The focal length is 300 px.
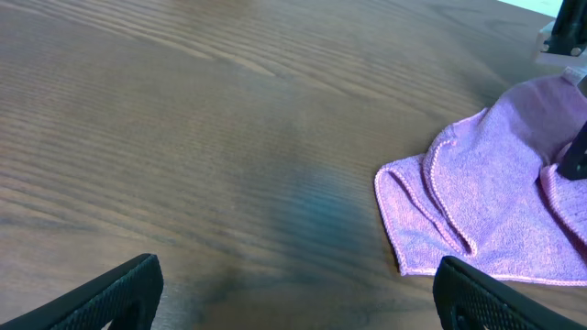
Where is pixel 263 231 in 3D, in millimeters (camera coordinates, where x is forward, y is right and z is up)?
(205, -22, -46)

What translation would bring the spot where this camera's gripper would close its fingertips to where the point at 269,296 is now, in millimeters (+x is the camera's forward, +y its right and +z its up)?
(88, -16, -47)

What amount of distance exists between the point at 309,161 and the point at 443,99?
0.19m

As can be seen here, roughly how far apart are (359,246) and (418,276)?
47mm

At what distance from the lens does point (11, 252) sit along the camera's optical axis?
0.17m

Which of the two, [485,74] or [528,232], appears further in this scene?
[485,74]

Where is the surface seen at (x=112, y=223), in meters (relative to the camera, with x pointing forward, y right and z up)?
(0.188, -0.117, -0.037)

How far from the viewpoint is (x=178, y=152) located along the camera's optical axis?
225 mm

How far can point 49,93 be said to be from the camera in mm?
231

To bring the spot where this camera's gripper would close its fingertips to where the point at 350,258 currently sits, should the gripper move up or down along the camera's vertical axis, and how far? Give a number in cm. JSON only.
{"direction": "down", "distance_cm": 3.1}

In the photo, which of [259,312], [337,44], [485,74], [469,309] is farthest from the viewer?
[485,74]

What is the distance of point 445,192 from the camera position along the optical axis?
0.823ft

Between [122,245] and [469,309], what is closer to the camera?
[469,309]

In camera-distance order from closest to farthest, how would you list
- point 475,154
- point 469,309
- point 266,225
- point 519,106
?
point 469,309, point 266,225, point 475,154, point 519,106

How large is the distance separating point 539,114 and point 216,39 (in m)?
0.33

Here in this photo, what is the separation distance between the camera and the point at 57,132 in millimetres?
215

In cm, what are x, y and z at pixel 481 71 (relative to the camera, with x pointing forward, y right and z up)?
(37.8, 23.7, 11.9)

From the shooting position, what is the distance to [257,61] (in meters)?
0.30

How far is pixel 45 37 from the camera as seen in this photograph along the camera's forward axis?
26.2cm

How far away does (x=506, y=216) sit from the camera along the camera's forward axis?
0.822ft

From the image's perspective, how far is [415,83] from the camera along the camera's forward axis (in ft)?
1.10

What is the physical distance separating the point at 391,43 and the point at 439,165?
7.43 inches

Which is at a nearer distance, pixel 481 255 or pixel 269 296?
pixel 269 296

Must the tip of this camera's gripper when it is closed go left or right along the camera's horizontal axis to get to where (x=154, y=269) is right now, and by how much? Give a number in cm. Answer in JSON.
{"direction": "left", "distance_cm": 4.3}

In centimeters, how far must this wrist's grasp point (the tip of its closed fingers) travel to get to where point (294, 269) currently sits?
10.6

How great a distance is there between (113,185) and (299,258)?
136mm

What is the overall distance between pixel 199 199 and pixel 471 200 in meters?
0.22
